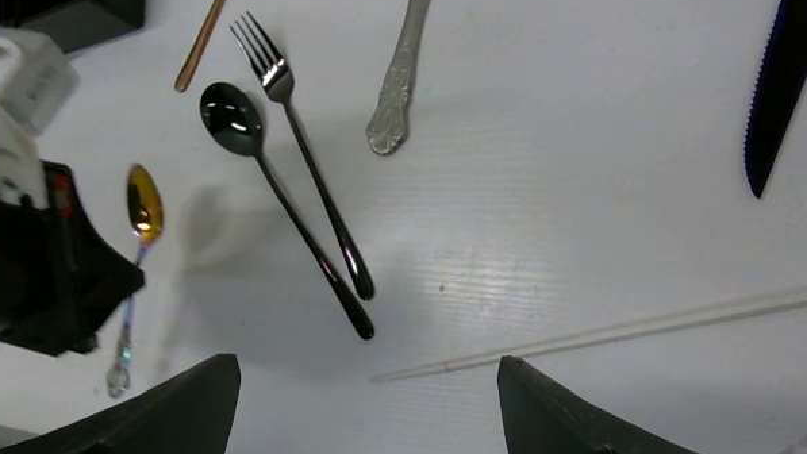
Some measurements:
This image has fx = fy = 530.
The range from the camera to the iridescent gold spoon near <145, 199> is 35.6 cm.
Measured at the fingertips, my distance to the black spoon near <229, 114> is 26.9 cm.
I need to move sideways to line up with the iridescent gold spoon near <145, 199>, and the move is 15.8 cm left.
